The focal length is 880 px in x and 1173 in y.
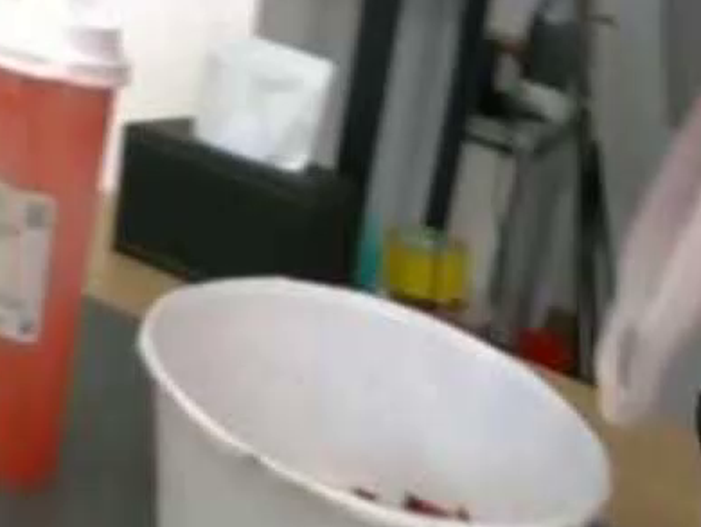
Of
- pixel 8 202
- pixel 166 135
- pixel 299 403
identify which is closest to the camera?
pixel 8 202

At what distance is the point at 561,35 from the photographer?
2545 millimetres

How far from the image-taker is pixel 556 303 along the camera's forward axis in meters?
3.231

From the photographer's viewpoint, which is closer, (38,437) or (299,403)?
(38,437)

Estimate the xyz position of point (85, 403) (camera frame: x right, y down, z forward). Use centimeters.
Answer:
(-17.5, 6.9, 55.9)

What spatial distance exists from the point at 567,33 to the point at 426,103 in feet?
3.829

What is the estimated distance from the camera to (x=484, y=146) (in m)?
1.913

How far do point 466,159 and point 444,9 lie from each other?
0.457 meters

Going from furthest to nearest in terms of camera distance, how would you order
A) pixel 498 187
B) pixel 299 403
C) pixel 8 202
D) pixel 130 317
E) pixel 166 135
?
pixel 498 187 > pixel 166 135 > pixel 130 317 > pixel 299 403 > pixel 8 202

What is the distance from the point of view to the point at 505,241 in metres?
2.037

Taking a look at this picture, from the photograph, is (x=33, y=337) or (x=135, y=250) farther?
(x=135, y=250)

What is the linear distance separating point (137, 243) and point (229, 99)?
5.55 inches

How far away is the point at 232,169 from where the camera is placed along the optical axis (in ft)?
2.641

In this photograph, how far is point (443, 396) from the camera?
0.533 m

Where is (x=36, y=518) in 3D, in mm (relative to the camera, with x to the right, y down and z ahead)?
(-166, 100, 440)

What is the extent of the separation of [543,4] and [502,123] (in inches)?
35.96

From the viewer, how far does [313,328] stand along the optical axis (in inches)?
21.02

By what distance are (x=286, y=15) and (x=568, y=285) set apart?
235.7 cm

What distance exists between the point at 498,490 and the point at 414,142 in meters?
1.072

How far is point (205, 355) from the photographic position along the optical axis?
487 mm

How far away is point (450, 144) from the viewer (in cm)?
157.1

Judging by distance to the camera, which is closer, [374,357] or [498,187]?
[374,357]

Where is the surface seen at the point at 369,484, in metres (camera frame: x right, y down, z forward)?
(0.011, 0.102, 0.532)
